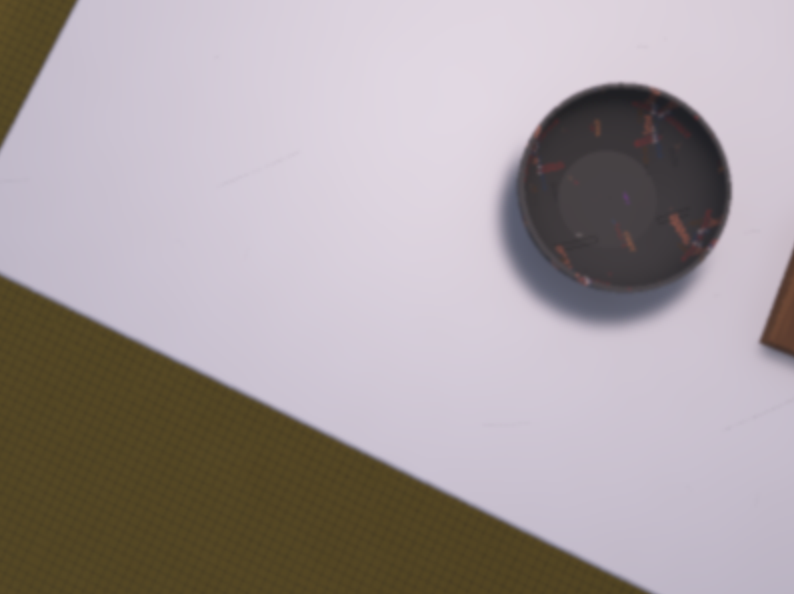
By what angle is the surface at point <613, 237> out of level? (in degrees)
1 deg.
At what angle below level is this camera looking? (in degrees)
83 deg.
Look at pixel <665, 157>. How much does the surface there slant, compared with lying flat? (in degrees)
40 deg.
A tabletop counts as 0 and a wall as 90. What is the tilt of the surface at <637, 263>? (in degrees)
42 deg.
